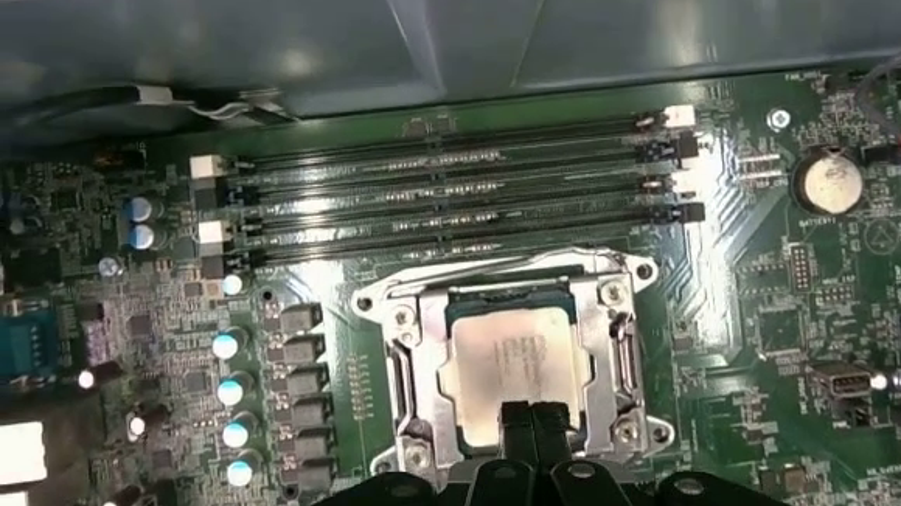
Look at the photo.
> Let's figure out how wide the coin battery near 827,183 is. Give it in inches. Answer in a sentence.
For the coin battery near 827,183, the width is 0.9 in.
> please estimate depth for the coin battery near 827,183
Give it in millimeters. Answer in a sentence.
The depth of the coin battery near 827,183 is 205 mm.
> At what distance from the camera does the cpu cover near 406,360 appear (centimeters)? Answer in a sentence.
The cpu cover near 406,360 is at a depth of 20.1 cm.
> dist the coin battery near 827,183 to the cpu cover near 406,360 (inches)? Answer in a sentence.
The 3D distance between the coin battery near 827,183 and the cpu cover near 406,360 comes to 6.0 in.
